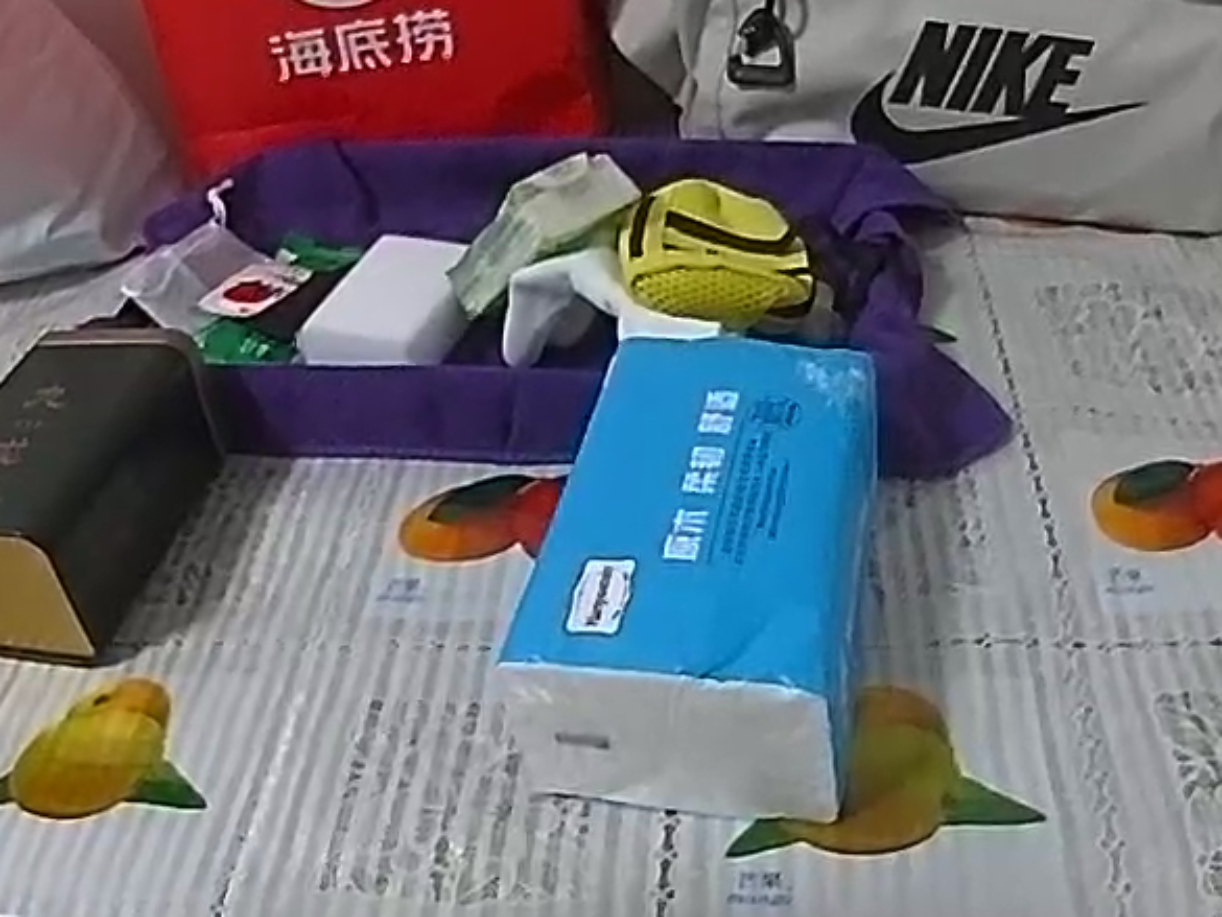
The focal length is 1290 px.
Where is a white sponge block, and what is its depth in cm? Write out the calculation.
Position in the image: (387, 316)
Opposite edges: (322, 299), (456, 299)
Span in pixels = 456 - 322 = 134 px
Real span ≈ 5.7 cm
Depth = focal length * real span / span in pixels = 1290 * 5.7 / 134 = 54.9 cm
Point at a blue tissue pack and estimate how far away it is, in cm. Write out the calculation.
Position in the image: (677, 656)
Opposite edges: (539, 555), (859, 589)
Span in pixels = sqrt((859 - 539)^2 + (589 - 555)^2) = 322 px
Real span ≈ 8.9 cm
Depth = focal length * real span / span in pixels = 1290 * 8.9 / 322 = 35.7 cm
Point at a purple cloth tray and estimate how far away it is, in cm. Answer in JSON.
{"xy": [354, 195], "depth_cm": 63.3}
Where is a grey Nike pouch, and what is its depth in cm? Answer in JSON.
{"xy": [1072, 34], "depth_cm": 53.2}
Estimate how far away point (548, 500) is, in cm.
46.6
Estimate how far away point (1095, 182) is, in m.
0.569
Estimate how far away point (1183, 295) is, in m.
0.534
